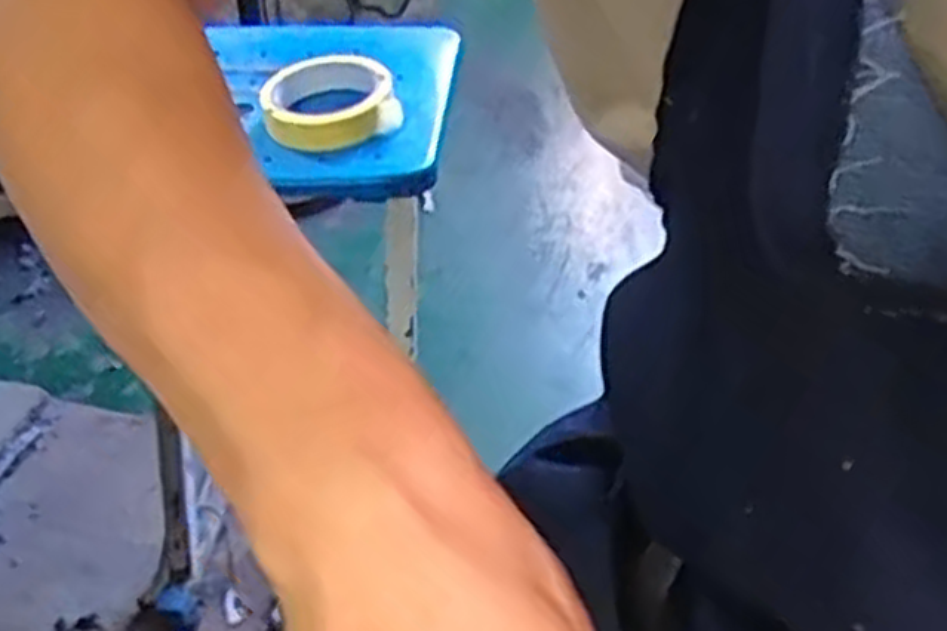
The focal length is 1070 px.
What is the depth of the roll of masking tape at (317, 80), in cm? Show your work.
Endpoints: (260, 105), (402, 105)
Actual size ≈ 10.5 cm
Apparent size = 402 - 260 = 142 px
Depth = focal length · actual size / apparent size = 1070 · 10.5 / 142 = 79.1 cm
